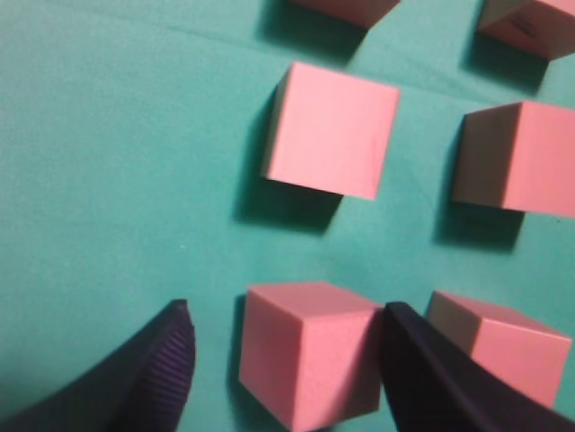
From the camera's viewpoint, the closer of the spot at [499, 128] and the spot at [544, 265] is the spot at [499, 128].
Comparing how far the spot at [308, 47] and the spot at [367, 107] are from the camera, the nearer is the spot at [367, 107].
The depth of the spot at [437, 307] is 15.1 cm.
